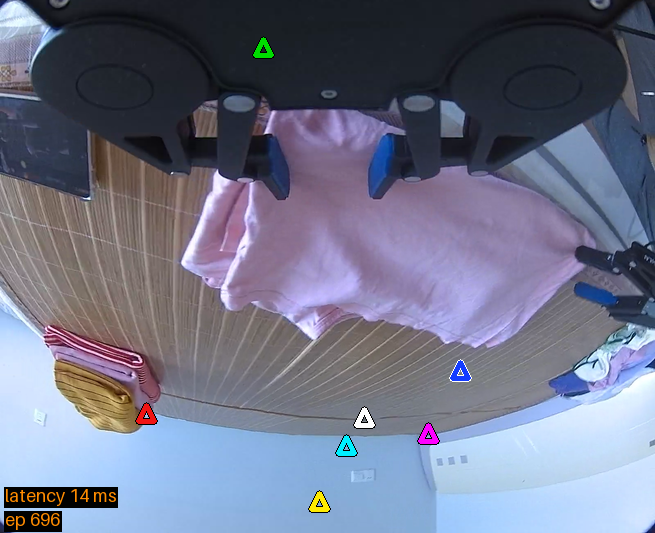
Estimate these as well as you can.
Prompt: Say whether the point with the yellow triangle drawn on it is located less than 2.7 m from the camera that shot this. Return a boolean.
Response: true

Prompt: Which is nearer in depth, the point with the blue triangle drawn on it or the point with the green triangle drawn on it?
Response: the point with the green triangle drawn on it

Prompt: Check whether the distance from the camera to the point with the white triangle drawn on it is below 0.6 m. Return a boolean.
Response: false

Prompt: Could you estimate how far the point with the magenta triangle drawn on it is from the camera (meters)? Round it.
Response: 1.8 m

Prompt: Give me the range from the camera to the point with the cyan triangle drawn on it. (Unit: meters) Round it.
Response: 1.8 m

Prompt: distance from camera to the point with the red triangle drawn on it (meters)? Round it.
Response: 1.4 m

